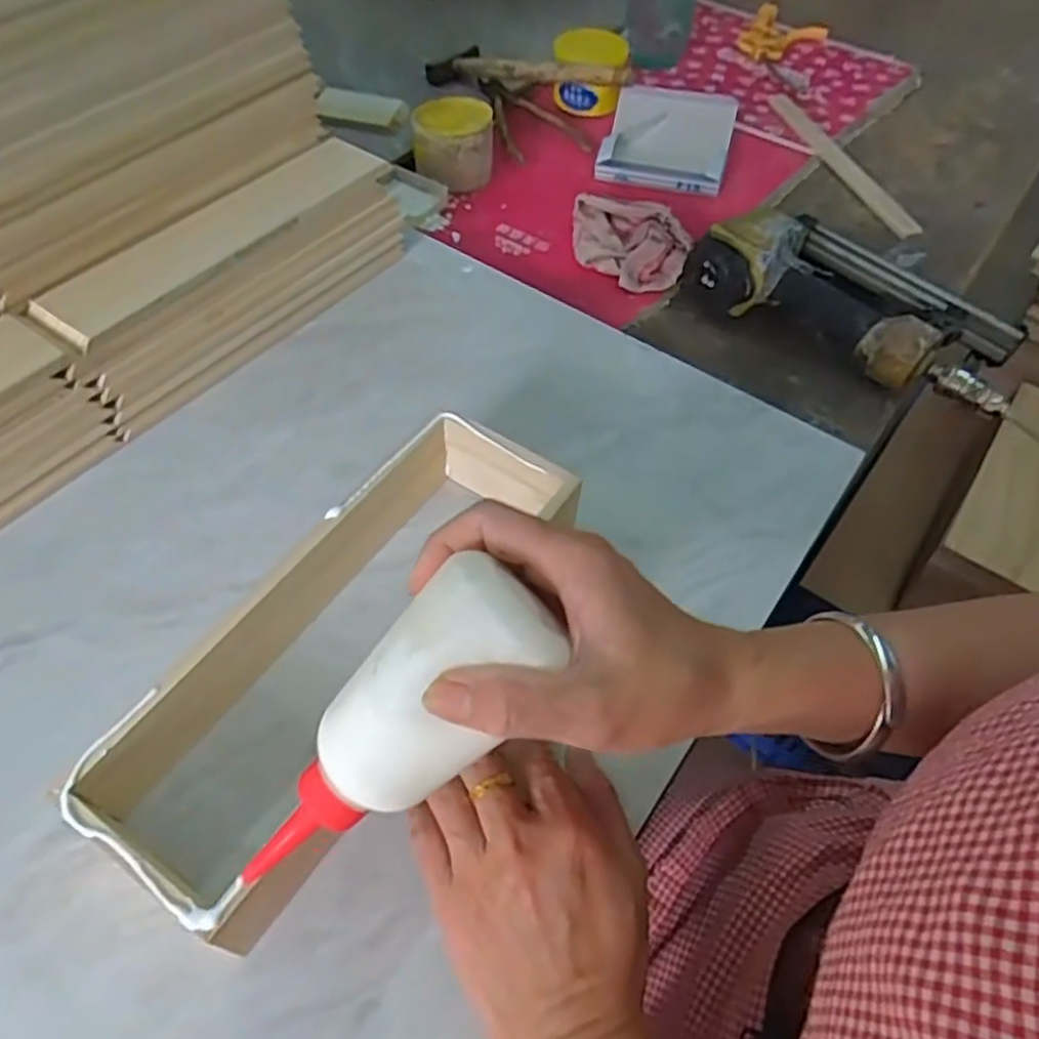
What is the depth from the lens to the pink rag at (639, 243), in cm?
66.2
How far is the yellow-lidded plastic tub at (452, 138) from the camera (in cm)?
73.9
